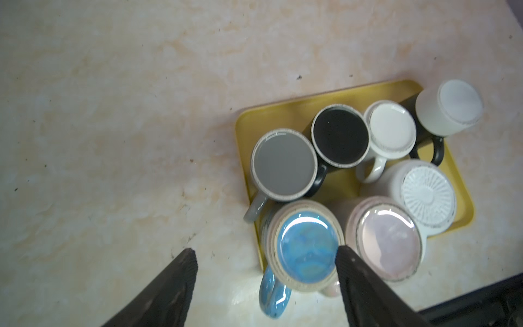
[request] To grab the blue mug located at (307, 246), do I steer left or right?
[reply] Right.
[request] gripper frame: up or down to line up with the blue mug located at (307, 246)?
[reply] Down.
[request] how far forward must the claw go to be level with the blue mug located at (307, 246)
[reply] ~67 millimeters.
